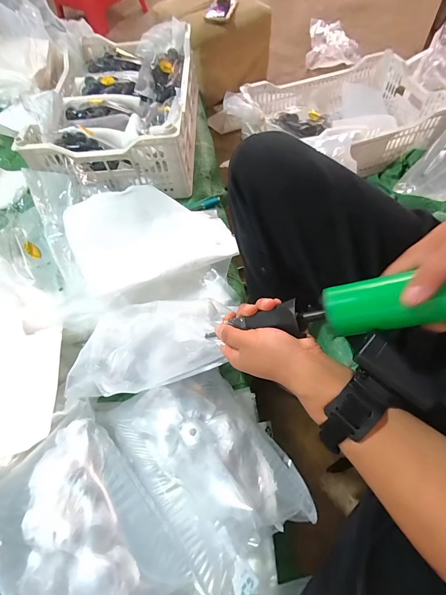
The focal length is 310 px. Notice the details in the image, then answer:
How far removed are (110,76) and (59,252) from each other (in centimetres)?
52.2

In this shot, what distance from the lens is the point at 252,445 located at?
0.407 meters

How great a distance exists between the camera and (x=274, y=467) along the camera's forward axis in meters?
0.386

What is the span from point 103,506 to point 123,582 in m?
0.082

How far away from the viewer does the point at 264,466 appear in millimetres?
392

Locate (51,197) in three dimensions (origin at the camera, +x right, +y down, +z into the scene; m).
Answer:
(-0.347, -0.203, 0.632)

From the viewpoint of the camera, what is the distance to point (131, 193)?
619 mm

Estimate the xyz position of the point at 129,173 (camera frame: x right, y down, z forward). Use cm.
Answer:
(-20.6, -27.3, 68.6)

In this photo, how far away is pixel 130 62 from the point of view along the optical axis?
0.835 metres

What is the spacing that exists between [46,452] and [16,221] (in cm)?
48.8

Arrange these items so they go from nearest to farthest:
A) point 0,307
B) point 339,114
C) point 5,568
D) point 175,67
point 5,568 → point 0,307 → point 175,67 → point 339,114

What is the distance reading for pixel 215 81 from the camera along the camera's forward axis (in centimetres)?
107.3

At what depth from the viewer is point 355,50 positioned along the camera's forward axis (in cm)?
122.2

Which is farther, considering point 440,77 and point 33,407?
point 440,77

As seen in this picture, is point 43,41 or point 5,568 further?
point 43,41

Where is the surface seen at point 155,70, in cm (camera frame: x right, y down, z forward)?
(-16.9, -57.0, 78.3)

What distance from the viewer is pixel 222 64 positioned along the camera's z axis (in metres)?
1.077

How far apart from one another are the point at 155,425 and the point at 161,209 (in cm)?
41.3

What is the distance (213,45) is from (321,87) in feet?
1.228

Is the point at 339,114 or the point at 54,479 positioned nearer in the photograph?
the point at 54,479

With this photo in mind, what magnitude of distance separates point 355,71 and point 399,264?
0.980 meters

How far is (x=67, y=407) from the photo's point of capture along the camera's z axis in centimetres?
44.9

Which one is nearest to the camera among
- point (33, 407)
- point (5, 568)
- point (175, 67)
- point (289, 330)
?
point (289, 330)
